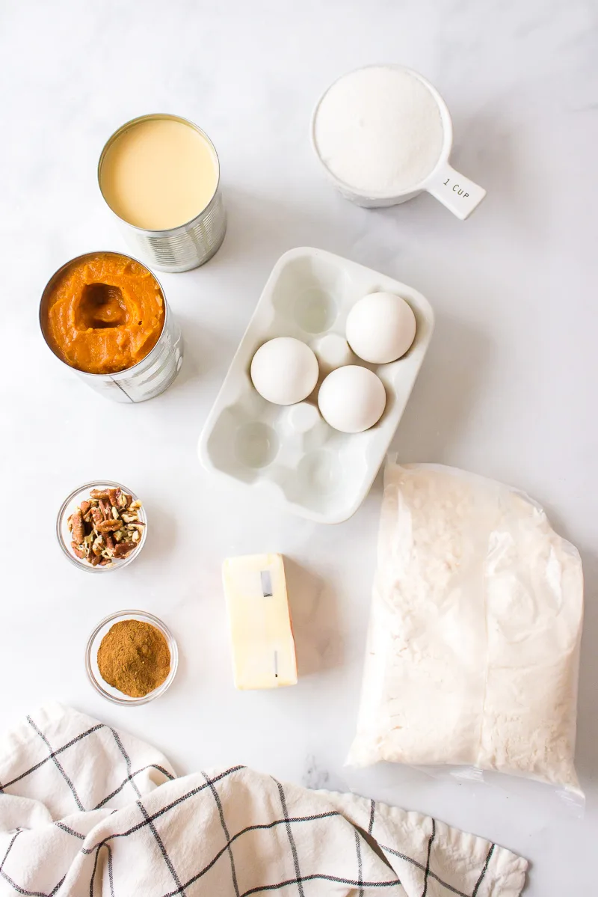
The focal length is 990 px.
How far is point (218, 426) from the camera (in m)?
0.627
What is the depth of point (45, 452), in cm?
67.3
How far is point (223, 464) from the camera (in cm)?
62.7
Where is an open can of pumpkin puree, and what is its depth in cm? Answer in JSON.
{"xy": [111, 327], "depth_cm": 58.5}
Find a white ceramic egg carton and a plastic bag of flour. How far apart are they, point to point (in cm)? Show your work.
White ceramic egg carton: at (301, 431), depth ~ 63.2 cm
Plastic bag of flour: at (472, 631), depth ~ 63.4 cm
Offset in the image plane ~ 16.8 cm
Depth offset = 63.4 - 63.2 = 0.2 cm
Distance = sqrt(offset in the image plane**2 + depth offset**2) = sqrt(16.8**2 + 0.2**2) = 16.8 cm
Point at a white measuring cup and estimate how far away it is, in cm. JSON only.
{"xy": [436, 178], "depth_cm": 61.9}
